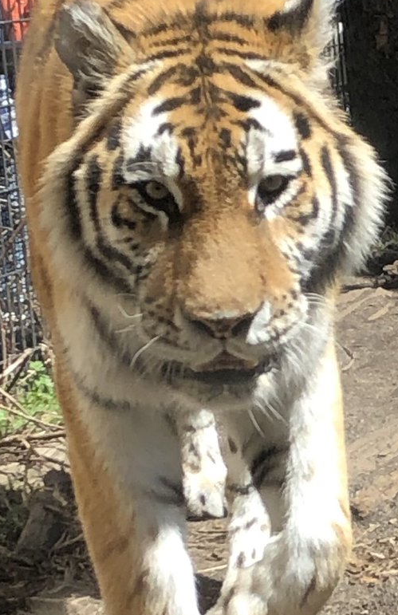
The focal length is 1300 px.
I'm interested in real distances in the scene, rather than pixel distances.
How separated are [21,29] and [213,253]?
11.0ft

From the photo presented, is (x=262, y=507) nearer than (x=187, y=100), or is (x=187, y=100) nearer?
(x=187, y=100)

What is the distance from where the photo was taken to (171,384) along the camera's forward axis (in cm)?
259

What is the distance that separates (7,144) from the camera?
212 inches

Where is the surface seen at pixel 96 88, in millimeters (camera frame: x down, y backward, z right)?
(-453, -2725, -212)

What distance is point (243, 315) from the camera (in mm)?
2308

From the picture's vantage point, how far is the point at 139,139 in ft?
8.32

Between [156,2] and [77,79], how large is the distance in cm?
32

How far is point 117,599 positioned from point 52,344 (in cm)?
73

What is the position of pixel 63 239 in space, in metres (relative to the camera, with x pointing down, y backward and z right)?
(-0.14, -2.74, -0.28)

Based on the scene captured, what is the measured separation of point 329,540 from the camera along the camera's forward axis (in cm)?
264

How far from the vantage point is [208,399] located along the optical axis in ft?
8.25

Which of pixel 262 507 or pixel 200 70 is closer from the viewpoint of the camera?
pixel 200 70

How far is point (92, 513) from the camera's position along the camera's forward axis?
274cm

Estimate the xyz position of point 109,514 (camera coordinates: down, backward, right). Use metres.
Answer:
(0.43, -2.71, -0.19)

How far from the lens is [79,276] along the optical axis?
2.73 meters

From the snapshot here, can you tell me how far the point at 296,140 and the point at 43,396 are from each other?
2.76m

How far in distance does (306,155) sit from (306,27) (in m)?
0.33

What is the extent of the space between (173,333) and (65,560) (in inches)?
58.7

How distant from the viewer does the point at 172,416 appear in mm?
2816
